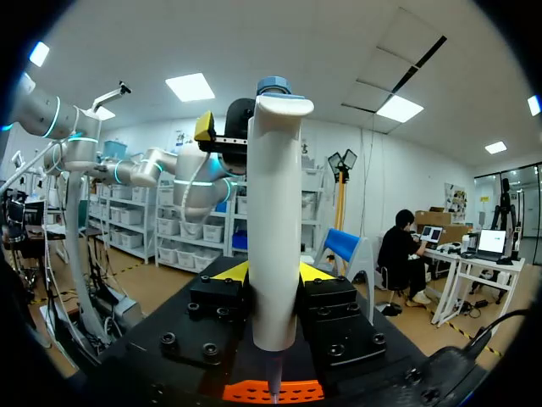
Q1. Please report the distance between the lens and point (351, 264). Answer in meters.
A1. 0.37

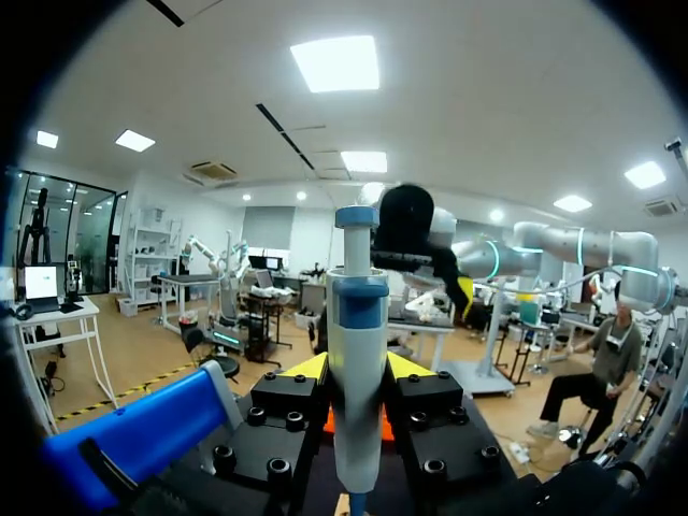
Q2. Please report the distance between the lens and point (346, 165). Answer in meters.
A2. 3.10

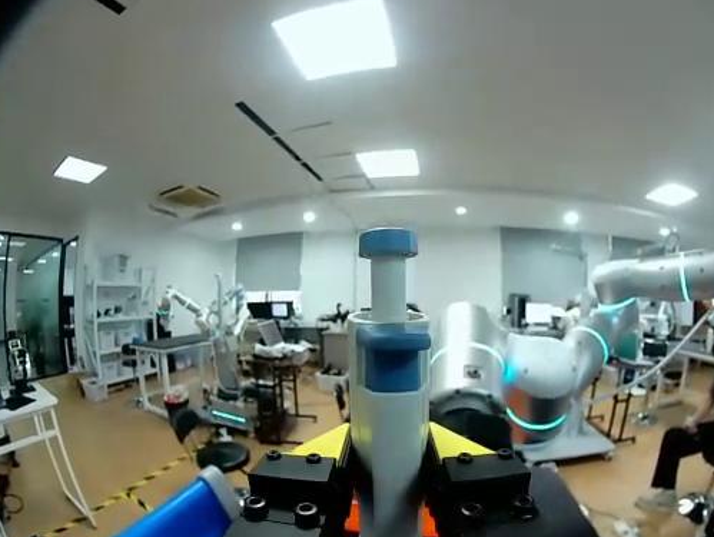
Q3. Please report the distance between the lens and point (176, 226). Answer in meters.
A3. 4.58

